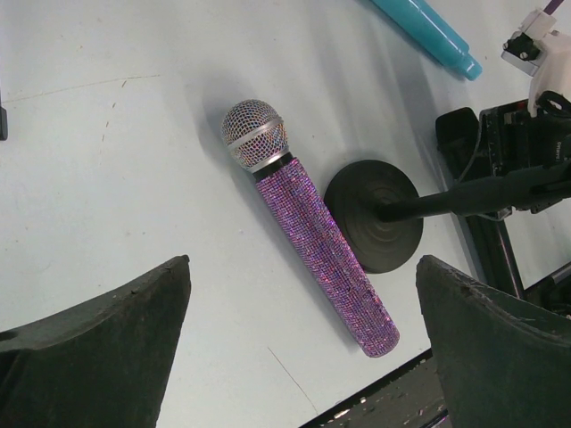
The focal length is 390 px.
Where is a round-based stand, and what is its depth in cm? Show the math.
Location: (371, 183)
Endpoints: (351, 164), (407, 260)
Size in pixels = √((407 − 351)² + (260 − 164)²) = 111 px
True size ≈ 10.7 cm
Distance from the camera = focal length × true size / size in pixels = 390 × 10.7 / 111 = 37.6 cm
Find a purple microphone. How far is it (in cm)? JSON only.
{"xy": [255, 138], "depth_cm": 28.5}
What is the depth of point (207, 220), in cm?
30.7
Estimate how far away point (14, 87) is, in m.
0.260
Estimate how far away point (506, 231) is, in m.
0.417
